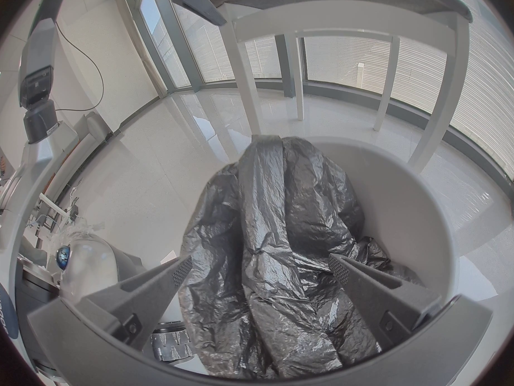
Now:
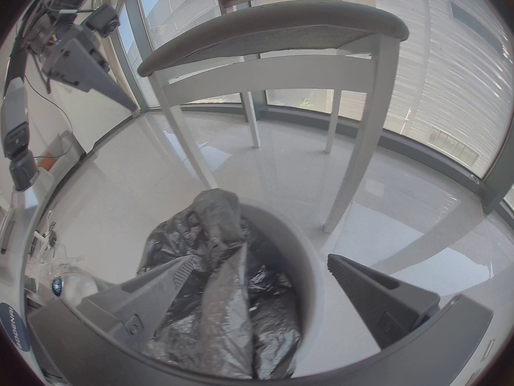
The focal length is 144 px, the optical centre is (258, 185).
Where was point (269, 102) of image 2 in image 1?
[309, 77]
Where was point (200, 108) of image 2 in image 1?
[229, 85]
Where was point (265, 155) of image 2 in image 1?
[311, 128]
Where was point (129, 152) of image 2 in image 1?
[158, 127]
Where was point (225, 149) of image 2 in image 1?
[265, 121]
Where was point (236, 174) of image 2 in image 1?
hidden
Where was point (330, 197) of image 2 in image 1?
hidden
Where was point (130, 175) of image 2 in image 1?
[160, 148]
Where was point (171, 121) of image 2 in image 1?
[234, 61]
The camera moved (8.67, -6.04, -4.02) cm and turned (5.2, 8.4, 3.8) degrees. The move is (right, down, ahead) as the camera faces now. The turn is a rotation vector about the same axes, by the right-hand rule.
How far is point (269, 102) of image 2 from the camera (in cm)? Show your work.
In image 1: (309, 77)
Lens distortion: too large to triangulate
Depth by eye: about 88.0 cm
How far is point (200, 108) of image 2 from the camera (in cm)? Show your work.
In image 1: (229, 85)
Lens distortion: too large to triangulate
Depth by eye: about 124.7 cm
